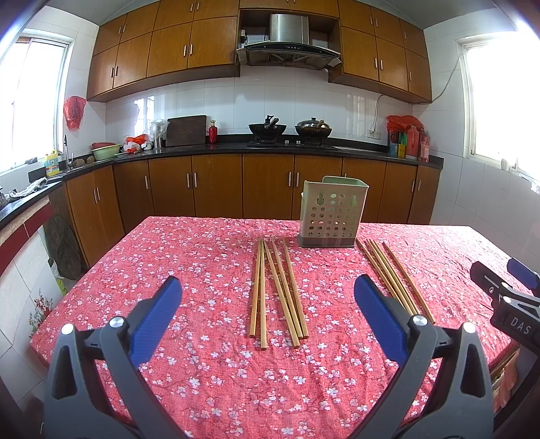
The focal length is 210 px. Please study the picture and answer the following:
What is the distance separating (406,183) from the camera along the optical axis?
157.2 centimetres

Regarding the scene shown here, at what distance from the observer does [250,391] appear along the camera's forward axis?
0.523 ft

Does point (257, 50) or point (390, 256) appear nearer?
point (390, 256)

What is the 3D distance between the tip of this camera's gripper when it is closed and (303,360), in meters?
0.150

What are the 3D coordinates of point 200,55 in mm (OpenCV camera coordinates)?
(-571, -1382, 1260)

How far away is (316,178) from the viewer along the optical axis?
1538mm

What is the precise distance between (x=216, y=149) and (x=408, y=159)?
169.6cm

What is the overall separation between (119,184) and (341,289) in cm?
187.0

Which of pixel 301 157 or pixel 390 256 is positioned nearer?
pixel 390 256

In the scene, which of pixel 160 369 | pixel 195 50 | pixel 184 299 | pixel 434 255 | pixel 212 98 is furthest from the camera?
pixel 212 98

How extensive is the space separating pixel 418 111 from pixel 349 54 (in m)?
1.141

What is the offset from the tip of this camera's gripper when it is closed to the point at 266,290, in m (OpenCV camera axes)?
(-0.005, 0.076, 0.186)

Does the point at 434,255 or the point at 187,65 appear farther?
the point at 187,65

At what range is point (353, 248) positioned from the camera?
0.443m

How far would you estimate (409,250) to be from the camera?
430 millimetres

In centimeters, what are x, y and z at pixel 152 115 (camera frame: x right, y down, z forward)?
(-125.0, -111.5, 175.3)

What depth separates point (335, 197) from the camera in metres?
0.395

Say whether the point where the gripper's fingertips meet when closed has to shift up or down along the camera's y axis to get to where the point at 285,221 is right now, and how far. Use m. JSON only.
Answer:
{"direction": "up", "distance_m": 0.032}

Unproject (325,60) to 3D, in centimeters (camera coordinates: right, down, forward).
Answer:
(50.2, -142.9, 140.5)

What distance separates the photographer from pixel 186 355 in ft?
0.636

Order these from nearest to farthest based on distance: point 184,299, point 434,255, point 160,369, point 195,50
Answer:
1. point 160,369
2. point 184,299
3. point 434,255
4. point 195,50

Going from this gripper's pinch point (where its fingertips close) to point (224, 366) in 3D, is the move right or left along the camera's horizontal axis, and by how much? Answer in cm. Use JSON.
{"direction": "left", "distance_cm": 5.0}

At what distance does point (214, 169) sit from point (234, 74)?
1020 mm

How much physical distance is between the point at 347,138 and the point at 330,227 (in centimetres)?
190.3

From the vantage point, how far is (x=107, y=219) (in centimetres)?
134.5

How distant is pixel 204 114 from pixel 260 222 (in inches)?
68.71

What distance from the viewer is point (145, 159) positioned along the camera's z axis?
1391 mm
